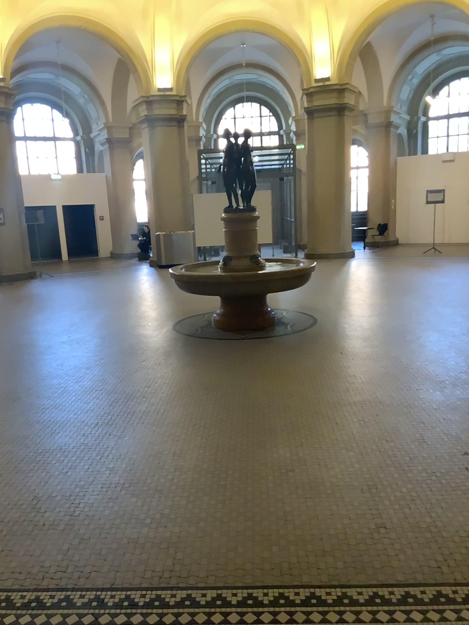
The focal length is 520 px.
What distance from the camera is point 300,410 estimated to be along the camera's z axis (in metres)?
3.93

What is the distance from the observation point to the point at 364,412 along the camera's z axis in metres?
3.81

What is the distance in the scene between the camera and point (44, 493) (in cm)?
290

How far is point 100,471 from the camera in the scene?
3.12m

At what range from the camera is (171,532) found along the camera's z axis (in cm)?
250

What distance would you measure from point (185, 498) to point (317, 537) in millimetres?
753

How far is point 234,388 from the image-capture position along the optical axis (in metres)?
4.48

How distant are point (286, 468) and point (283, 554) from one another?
0.77m

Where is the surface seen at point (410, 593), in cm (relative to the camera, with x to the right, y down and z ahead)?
(70, 113, 204)

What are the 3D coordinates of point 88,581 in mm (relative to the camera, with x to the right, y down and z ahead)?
(-611, 1157, 2176)

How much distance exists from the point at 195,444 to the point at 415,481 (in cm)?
139

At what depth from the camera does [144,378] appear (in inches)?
190

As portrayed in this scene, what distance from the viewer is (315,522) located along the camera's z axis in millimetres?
2518

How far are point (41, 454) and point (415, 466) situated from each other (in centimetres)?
233

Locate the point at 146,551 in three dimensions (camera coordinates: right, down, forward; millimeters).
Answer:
(-395, 1119, 2357)

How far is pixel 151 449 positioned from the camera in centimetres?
339
